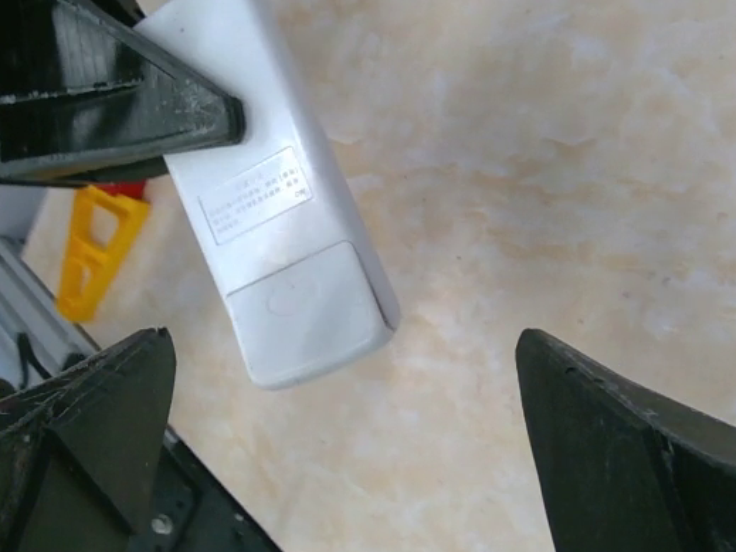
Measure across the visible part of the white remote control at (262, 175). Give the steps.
Actual size ≈ 5.3 cm
Edge pixels: (184, 206), (331, 149)
Size in the image = √((331 - 184)² + (206 - 149)²) = 158 px
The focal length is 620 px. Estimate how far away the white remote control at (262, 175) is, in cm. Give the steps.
Distance = focal length · actual size / size in the image = 620 · 5.3 / 158 = 20.8 cm
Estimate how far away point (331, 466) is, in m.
0.388
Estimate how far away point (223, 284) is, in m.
0.203
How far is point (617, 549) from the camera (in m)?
0.092
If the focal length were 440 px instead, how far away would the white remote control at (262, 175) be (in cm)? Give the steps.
Distance = focal length · actual size / size in the image = 440 · 5.3 / 158 = 14.8 cm
